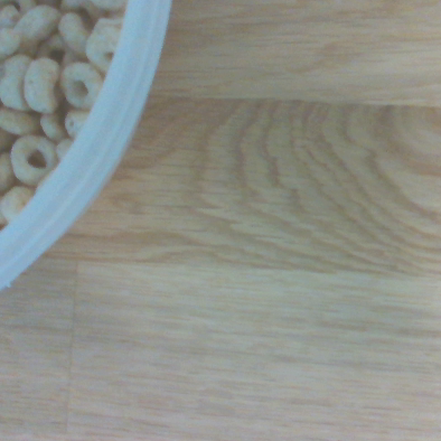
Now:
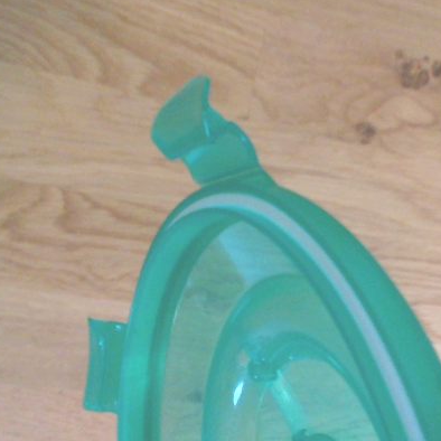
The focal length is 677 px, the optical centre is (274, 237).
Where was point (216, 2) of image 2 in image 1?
out of view
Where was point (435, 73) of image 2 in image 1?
out of view
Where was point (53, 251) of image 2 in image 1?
out of view
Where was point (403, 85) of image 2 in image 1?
out of view
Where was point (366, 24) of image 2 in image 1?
out of view
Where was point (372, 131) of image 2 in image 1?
out of view
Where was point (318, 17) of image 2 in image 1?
out of view
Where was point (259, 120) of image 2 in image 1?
out of view
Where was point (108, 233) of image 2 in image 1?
out of view
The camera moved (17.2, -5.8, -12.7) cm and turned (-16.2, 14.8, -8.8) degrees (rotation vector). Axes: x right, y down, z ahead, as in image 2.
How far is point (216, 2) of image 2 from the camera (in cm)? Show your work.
In image 1: out of view, so can't triangulate
Depth ≈ 33.0 cm
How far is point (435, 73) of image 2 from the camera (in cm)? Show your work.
In image 1: out of view, so can't triangulate
Depth ≈ 36.2 cm
